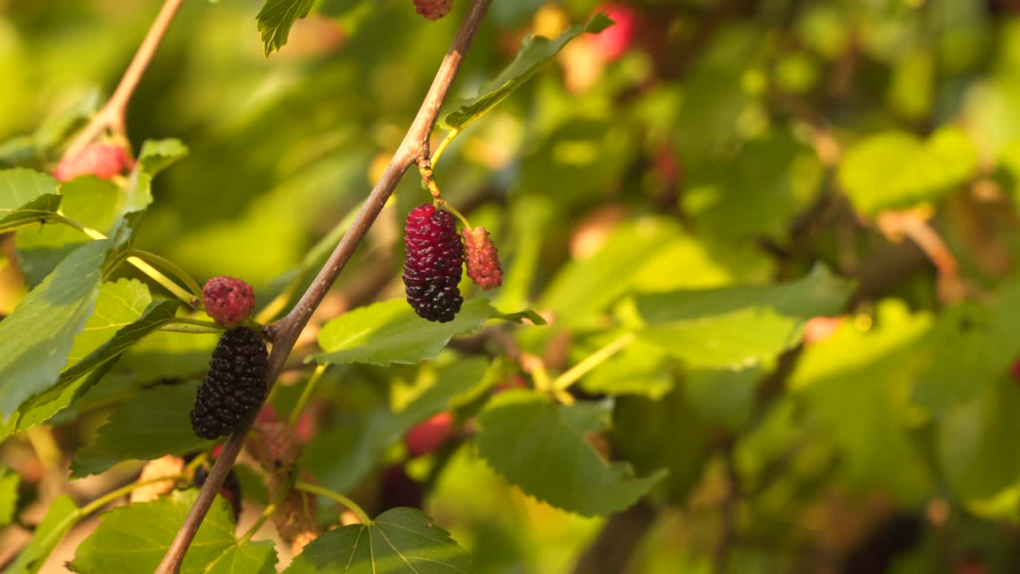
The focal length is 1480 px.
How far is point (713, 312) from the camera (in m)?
0.350
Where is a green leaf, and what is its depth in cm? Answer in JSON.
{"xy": [739, 320], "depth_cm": 35.3}
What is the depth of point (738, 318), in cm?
35.4
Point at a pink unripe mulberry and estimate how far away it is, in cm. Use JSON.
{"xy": [94, 163], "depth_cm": 34.1}
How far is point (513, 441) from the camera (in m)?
0.321
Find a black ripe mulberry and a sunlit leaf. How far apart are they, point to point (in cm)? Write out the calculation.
Black ripe mulberry: at (433, 264), depth ≈ 27.3 cm
Sunlit leaf: at (556, 454), depth ≈ 31.9 cm
Offset across the image ≈ 4.7 cm
Depth offset = 31.9 − 27.3 = 4.6 cm
Distance = √(offset across the image² + depth offset²) = √(4.7² + 4.6²) = 6.6 cm
